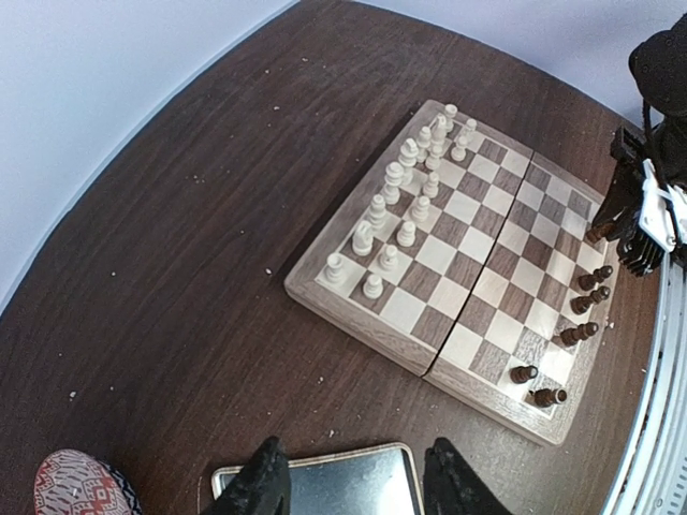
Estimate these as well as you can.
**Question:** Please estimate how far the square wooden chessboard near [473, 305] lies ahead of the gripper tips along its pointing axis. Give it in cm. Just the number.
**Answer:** 20.1

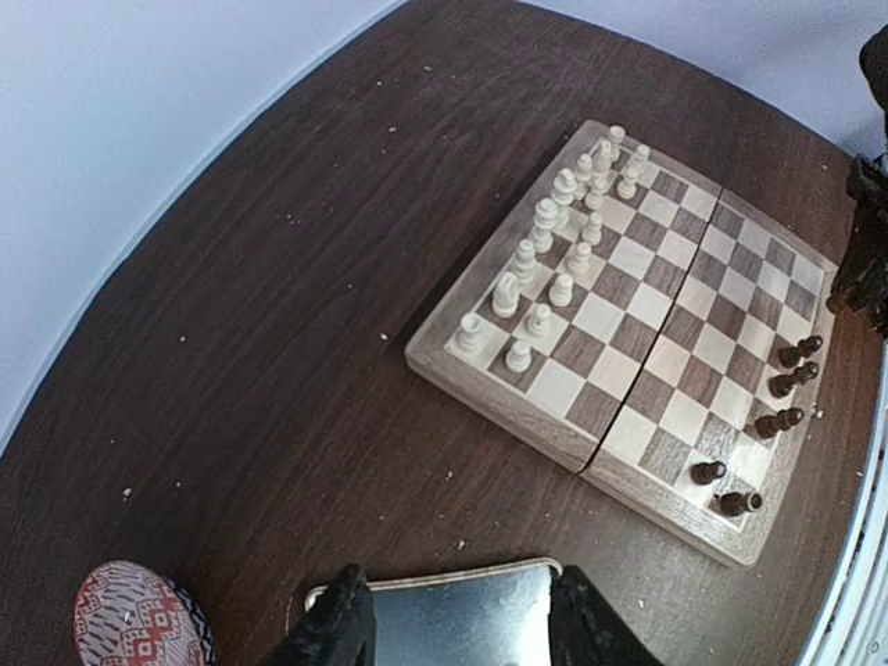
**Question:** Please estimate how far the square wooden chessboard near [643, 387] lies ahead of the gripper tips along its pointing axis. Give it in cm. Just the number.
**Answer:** 19.9

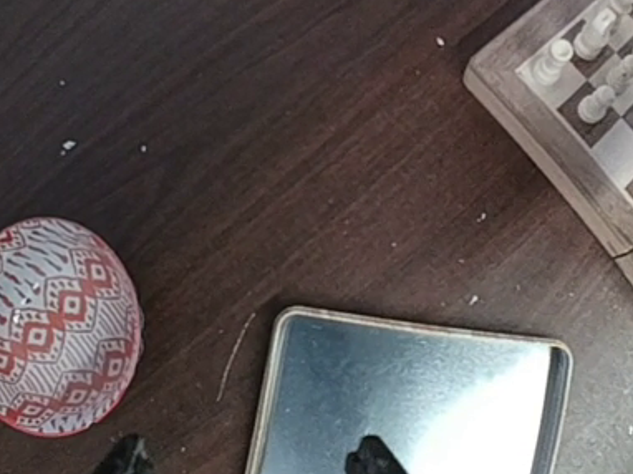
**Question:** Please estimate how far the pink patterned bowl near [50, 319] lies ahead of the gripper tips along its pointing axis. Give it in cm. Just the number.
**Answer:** 19.4

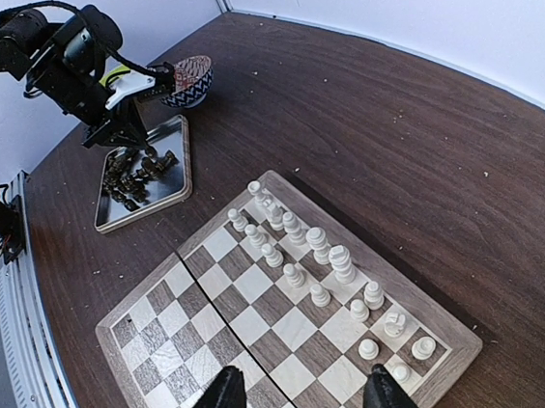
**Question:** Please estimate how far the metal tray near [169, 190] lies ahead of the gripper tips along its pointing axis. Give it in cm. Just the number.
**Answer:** 34.2

